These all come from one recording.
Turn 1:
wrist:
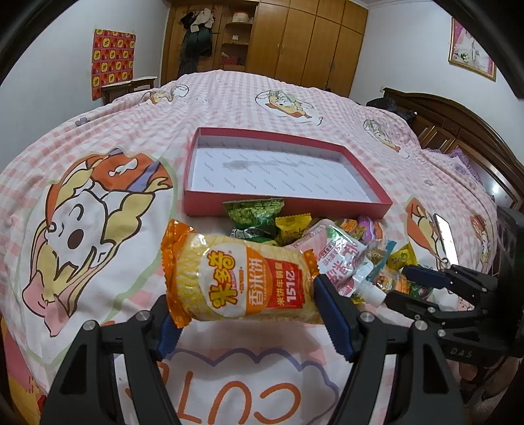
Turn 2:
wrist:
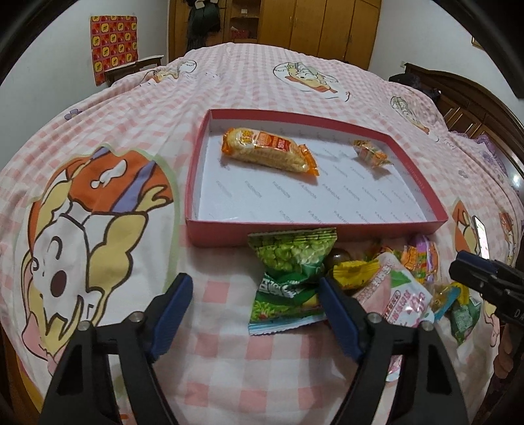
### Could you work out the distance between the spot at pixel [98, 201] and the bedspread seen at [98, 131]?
171 mm

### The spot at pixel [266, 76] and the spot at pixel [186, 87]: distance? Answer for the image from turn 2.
256 mm

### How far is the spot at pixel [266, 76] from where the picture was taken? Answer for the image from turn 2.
493 mm

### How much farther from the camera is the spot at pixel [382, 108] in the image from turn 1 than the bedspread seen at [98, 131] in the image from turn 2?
941 mm

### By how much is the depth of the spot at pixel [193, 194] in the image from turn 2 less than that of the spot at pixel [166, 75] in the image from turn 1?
2384 mm

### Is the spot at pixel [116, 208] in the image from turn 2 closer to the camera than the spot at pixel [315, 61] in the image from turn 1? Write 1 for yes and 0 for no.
1

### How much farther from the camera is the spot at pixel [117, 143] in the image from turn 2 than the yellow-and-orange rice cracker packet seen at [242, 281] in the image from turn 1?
112 mm

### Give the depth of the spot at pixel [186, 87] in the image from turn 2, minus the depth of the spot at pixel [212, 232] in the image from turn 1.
187 mm

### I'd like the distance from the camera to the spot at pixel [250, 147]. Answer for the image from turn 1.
332 mm

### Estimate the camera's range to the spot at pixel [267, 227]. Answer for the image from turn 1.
177 mm

